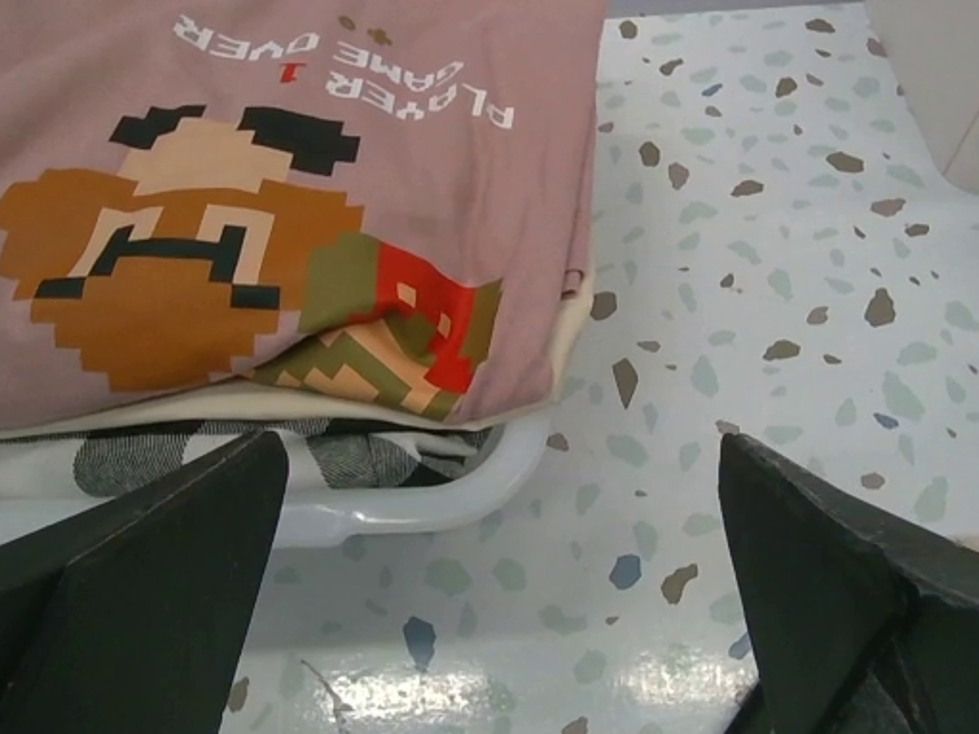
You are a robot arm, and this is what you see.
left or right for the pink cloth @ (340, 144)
Left, that's it.

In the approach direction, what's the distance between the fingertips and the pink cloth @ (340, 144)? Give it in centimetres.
14.0cm or so.

